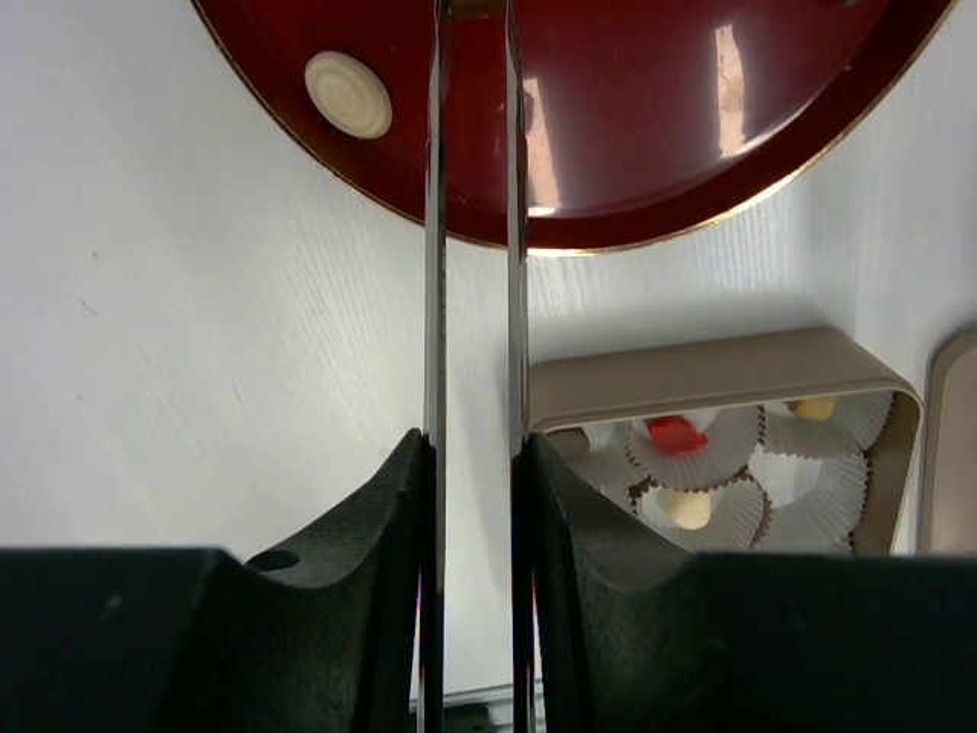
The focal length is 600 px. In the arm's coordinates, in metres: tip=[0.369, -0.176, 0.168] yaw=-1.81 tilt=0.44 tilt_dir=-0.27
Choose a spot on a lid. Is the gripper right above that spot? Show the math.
Lid: at (673, 107)
Going straight down, the gripper lands at: (475, 269)
Offset right in the picture ≈ 0.085 m
Offset up in the picture ≈ 0.073 m
Picture right, in the arm's axes = (cos(yaw), sin(yaw)) = (cos(-1.81), sin(-1.81)) = (-0.237, -0.972)
Picture up, in the arm's axes = (-sin(yaw), cos(yaw)) = (0.972, -0.237)
Move = offset right × picture right + offset up × picture up = 0.085 × (-0.237, -0.972) + 0.073 × (0.972, -0.237) = (0.051, -0.100) m
New position = tip + move = (0.369, -0.176) + (0.051, -0.100) = (0.420, -0.276) m
Length of the move = √(0.051² + (-0.100)²) = 0.112 m
Lined up (within 0.02 m)? 0.112 ≥ 0.02, so no
